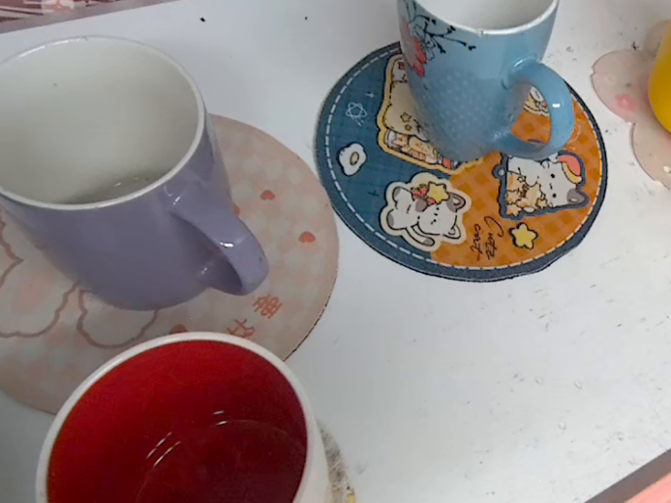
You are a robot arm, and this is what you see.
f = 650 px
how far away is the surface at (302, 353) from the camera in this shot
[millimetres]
349
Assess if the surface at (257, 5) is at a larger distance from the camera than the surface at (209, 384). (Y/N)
Y
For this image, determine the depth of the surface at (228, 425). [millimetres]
315
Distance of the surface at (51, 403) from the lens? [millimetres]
344
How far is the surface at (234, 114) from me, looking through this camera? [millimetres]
435
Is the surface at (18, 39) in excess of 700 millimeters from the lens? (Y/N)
N
